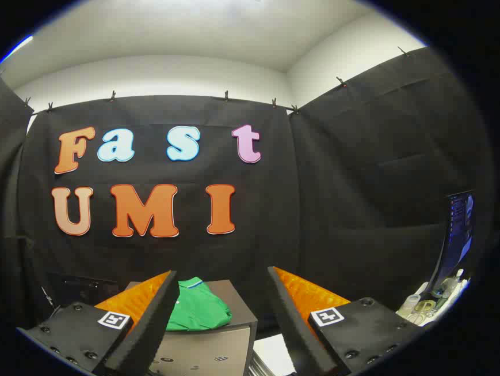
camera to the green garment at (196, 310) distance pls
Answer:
about 0.38 meters
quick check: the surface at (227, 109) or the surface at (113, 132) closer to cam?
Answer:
the surface at (113, 132)
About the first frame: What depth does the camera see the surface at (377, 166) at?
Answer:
about 0.87 meters
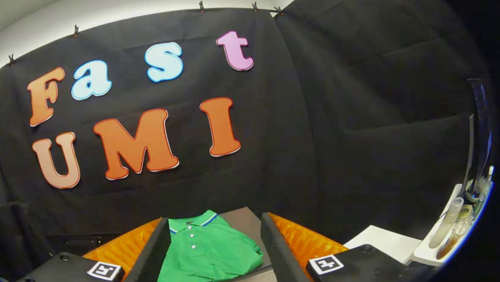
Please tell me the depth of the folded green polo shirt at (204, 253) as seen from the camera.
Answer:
about 0.38 meters
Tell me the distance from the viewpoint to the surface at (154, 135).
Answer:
about 0.91 meters
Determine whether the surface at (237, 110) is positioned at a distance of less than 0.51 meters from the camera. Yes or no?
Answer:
no
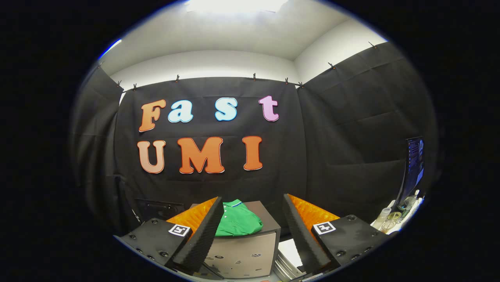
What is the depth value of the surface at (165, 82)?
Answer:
about 1.02 meters
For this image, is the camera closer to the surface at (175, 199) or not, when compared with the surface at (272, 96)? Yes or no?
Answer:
yes
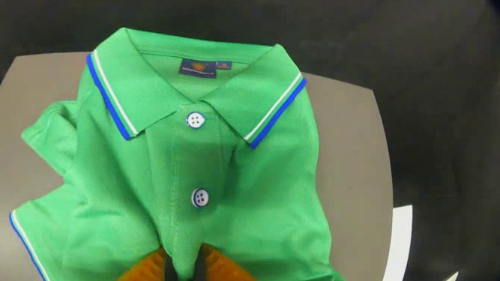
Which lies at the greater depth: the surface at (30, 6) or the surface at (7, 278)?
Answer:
the surface at (30, 6)
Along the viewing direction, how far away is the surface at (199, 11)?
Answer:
about 0.56 meters
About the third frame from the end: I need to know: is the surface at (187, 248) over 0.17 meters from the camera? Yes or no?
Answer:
yes
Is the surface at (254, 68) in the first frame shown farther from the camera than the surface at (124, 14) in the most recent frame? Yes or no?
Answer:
yes
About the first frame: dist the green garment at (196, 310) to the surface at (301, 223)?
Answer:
about 1.08 meters
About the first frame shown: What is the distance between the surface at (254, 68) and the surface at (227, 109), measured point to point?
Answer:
about 0.94 meters
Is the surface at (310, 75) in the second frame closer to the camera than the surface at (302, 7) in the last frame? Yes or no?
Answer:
no
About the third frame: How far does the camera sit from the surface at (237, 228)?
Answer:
about 0.37 meters
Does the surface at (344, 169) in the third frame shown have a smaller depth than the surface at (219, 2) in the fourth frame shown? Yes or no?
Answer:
no
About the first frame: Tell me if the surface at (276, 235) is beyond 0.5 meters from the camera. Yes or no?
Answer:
yes
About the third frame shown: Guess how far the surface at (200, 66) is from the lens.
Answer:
about 1.24 meters
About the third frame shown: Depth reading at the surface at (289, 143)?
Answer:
about 1.26 meters
